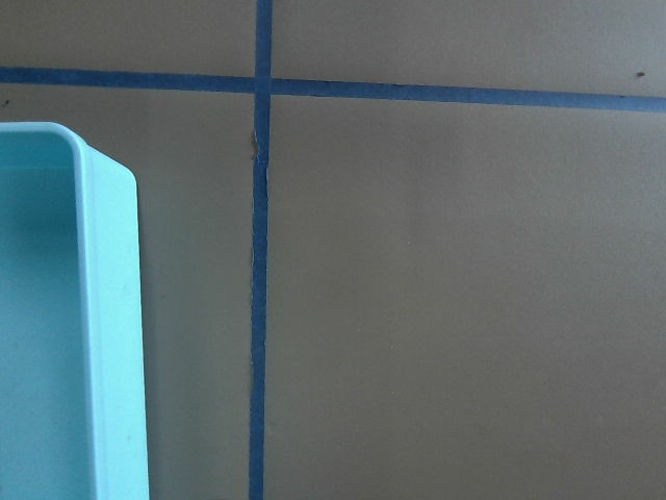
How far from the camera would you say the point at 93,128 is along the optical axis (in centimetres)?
30.7

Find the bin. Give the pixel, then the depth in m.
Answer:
(109,334), 0.250 m

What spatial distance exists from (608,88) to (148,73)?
1.016ft

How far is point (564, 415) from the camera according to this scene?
13.71 inches

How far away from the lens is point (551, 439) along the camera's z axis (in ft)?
1.144

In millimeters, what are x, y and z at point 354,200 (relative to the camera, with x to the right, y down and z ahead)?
(13, -32, 324)

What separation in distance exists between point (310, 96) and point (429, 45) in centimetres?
8.6

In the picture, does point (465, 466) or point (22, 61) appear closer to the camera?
point (22, 61)

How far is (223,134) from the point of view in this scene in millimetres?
314

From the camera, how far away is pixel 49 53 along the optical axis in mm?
302

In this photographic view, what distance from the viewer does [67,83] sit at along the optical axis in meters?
0.304

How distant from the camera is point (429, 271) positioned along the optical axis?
1.090ft

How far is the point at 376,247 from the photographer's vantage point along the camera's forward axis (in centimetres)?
32.8

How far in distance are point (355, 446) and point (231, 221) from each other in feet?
0.584

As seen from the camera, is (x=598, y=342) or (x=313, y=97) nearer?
(x=313, y=97)

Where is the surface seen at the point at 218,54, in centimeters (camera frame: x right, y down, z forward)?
(-7.5, -12.5, 31.0)

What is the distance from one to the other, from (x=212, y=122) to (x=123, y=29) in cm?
7.9

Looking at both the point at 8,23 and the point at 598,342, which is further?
the point at 598,342
